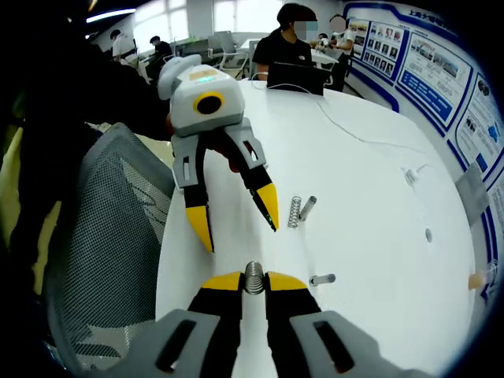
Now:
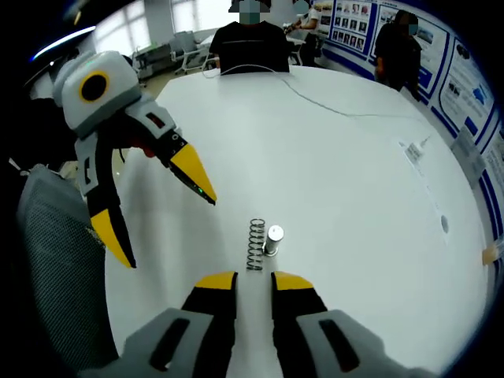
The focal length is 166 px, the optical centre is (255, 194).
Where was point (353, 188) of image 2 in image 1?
[357, 192]
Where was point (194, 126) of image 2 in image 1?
hidden
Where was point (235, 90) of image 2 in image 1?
[280, 106]
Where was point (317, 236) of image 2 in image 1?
[331, 216]
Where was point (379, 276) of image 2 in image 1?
[369, 253]
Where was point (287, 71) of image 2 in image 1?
[321, 94]
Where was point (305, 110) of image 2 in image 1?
[332, 133]
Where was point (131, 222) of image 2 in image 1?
hidden
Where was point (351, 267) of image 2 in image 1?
[350, 240]
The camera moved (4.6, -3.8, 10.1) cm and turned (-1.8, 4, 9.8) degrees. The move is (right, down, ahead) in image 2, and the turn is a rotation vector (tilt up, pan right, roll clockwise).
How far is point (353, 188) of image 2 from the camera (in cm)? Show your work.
In image 1: (357, 192)
Lens distortion: too large to triangulate
Depth by eye ≈ 20.0 cm
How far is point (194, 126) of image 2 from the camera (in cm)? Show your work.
In image 1: hidden, so can't triangulate
Depth by eye ≈ 27.1 cm
